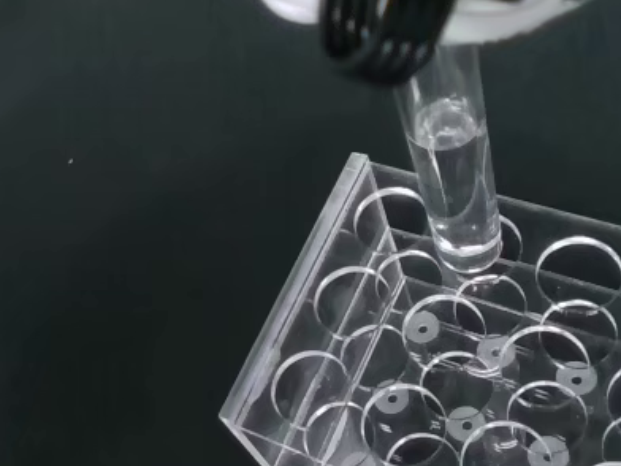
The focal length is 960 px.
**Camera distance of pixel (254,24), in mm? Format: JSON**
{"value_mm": 394}

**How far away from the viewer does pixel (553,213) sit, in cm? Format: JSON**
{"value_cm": 31.5}

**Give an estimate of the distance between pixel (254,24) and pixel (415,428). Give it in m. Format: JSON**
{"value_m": 0.185}

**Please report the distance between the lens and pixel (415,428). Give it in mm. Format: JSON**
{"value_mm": 290}

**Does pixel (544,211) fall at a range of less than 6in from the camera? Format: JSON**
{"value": false}

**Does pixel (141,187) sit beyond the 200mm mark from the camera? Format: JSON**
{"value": true}

